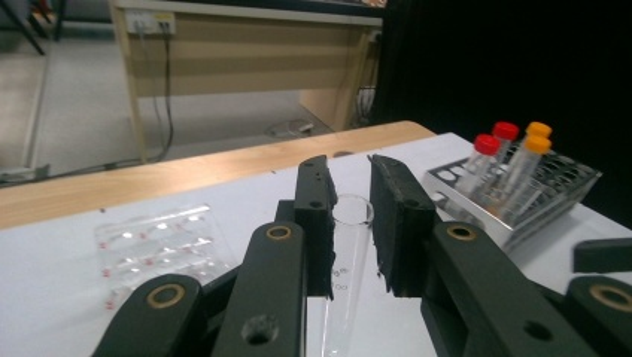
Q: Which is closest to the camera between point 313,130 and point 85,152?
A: point 85,152
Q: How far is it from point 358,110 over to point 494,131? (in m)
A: about 1.71 meters
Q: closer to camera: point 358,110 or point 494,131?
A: point 494,131
